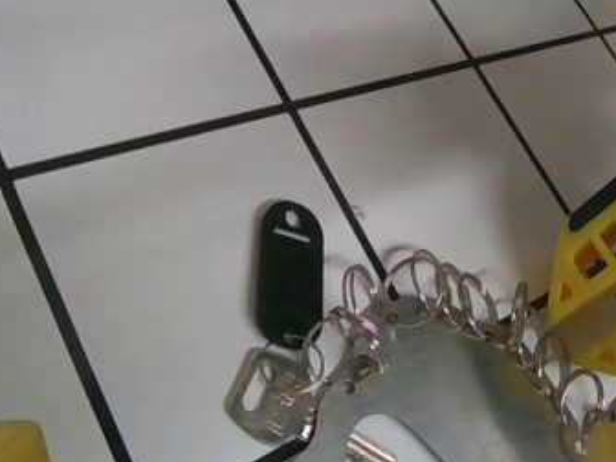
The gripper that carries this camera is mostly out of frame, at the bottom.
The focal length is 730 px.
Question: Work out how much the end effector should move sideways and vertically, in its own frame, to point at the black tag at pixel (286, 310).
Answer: 0.3 inches to the left; 2.1 inches down

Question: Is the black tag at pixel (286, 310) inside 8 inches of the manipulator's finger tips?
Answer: Yes

